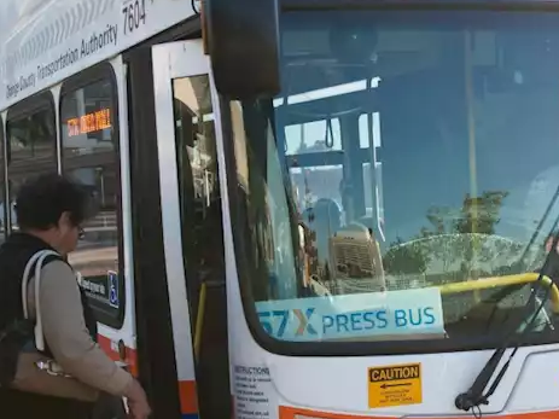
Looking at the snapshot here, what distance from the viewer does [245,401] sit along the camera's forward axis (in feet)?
13.4

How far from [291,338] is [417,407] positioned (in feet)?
1.50

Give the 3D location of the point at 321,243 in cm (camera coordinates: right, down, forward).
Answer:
(14, 11, 405)

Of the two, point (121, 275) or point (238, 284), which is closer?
point (238, 284)

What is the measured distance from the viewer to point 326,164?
13.3 ft

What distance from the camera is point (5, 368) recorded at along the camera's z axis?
13.6 ft

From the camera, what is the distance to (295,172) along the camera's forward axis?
4.06 m

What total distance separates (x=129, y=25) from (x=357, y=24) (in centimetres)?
121

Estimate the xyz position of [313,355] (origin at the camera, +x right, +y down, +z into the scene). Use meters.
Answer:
(0.11, 0.46, 3.97)

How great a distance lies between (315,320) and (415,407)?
1.39 feet

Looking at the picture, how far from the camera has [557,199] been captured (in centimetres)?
415

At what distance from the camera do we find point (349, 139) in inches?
160

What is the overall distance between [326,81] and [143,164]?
95 cm

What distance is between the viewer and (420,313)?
400 centimetres

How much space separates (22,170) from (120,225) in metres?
2.31

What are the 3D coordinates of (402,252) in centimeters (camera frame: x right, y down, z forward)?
(40, 14, 406)

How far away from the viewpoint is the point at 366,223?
4069 mm

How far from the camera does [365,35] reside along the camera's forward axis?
13.5 feet

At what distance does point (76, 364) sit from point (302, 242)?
2.73 ft
